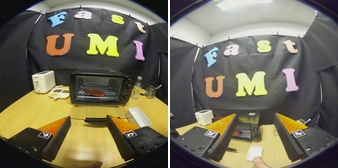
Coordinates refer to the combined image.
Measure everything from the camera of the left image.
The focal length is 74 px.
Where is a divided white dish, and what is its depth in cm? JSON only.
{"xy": [59, 93], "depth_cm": 49.5}
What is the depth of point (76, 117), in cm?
30.5
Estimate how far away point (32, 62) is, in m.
0.63
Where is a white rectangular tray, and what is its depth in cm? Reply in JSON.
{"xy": [138, 116], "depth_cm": 28.2}
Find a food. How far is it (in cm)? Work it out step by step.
Pixel: (94, 92)
Edges: (84, 89), (105, 95)
Size in the image = √((105 − 84)² + (95 − 89)²) = 22 px
Actual size ≈ 13.2 cm
Depth = focal length × actual size ÷ size in the image = 74 × 13.2 ÷ 22 = 44.4 cm
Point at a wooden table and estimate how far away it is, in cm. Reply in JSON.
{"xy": [33, 112], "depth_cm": 28.3}
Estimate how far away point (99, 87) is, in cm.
54.5
